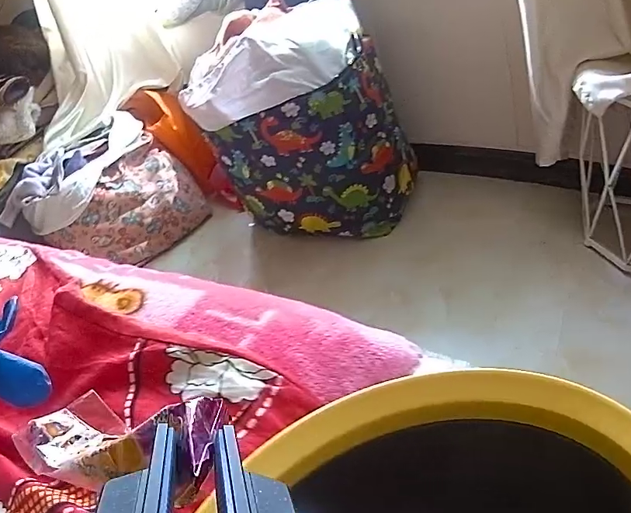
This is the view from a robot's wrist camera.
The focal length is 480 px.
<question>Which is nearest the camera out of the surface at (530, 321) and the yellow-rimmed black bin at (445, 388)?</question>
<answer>yellow-rimmed black bin at (445, 388)</answer>
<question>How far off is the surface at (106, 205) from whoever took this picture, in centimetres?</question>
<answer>130.9</answer>
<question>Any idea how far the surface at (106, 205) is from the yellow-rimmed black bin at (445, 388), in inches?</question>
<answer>50.6</answer>
